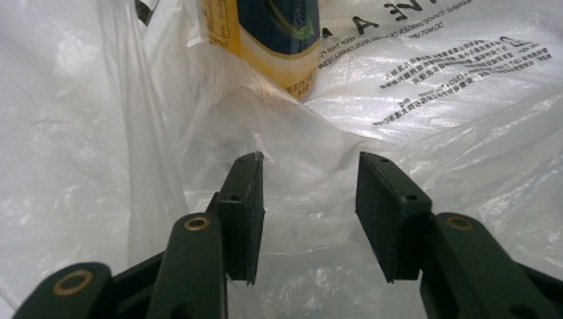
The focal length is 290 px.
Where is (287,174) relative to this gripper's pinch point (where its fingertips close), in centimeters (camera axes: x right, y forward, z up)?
(-0.7, -0.1, 0.2)

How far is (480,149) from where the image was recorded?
0.440 ft

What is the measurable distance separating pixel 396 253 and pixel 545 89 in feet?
0.494

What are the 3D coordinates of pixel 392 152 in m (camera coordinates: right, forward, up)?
(0.050, 0.131, 0.004)

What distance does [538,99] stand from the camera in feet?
0.490

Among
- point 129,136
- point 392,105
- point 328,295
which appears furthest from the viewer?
point 392,105

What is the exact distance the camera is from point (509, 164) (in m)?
0.130

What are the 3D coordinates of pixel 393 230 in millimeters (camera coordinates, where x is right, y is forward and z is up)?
(28, 73, -18)

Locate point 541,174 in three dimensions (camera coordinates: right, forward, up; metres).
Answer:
(0.113, 0.124, -0.006)

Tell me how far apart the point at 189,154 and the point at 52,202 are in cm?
5.3

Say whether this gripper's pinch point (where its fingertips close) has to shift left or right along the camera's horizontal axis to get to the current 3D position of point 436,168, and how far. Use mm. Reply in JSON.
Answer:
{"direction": "right", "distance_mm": 58}

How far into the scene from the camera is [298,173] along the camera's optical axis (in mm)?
113

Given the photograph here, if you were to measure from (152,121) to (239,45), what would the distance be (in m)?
0.053

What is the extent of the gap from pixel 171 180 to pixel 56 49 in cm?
13.6

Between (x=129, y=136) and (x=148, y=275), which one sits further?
(x=129, y=136)

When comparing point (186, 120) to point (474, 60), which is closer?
point (186, 120)

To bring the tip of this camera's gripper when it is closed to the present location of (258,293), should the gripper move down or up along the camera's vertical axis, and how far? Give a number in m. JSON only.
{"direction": "down", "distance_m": 0.034}

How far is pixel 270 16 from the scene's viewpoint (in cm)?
10.7

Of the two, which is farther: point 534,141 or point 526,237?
point 534,141

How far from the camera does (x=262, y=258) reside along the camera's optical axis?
0.094 meters

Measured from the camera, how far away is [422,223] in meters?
0.070

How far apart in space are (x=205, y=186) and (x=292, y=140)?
0.040 meters

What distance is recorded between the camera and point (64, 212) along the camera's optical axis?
106mm

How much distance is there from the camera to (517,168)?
0.128 metres

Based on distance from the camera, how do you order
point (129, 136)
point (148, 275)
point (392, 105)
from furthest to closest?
1. point (392, 105)
2. point (129, 136)
3. point (148, 275)

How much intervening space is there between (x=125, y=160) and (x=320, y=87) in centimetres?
10.3

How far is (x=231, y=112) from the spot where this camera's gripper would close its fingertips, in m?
0.044
